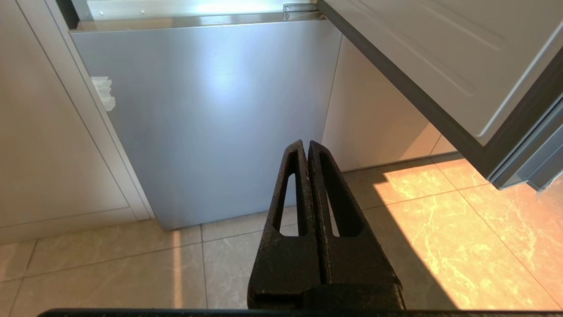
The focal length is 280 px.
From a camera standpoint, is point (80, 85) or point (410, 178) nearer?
point (80, 85)

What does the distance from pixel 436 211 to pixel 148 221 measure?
123.8 centimetres

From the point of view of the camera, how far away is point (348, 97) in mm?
958

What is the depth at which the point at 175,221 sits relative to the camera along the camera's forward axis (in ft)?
3.456

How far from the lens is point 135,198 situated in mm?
1019

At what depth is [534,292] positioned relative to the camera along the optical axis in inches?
41.25

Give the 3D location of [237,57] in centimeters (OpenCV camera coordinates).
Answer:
(-11.3, -25.7, 68.8)

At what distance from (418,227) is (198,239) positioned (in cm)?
91.3

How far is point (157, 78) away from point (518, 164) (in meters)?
0.691

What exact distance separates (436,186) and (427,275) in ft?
1.631

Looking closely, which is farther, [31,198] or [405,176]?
[405,176]

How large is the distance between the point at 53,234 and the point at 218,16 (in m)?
0.992

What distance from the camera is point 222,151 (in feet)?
2.889

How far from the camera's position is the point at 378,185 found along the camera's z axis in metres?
1.355

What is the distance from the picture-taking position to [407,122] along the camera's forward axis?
115.0cm

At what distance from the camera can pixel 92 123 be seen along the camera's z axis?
0.777 m

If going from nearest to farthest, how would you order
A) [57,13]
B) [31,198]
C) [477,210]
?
[57,13] → [31,198] → [477,210]

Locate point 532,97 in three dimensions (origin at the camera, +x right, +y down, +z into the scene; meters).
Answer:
(0.230, -0.060, 0.257)

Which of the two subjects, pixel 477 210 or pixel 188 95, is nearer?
pixel 188 95

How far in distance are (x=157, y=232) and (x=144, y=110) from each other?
1.847ft

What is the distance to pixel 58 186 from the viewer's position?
888 millimetres

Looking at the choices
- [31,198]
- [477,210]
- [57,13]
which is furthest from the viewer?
[477,210]

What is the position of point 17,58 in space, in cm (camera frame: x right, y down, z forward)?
(-59.9, -23.4, 62.2)
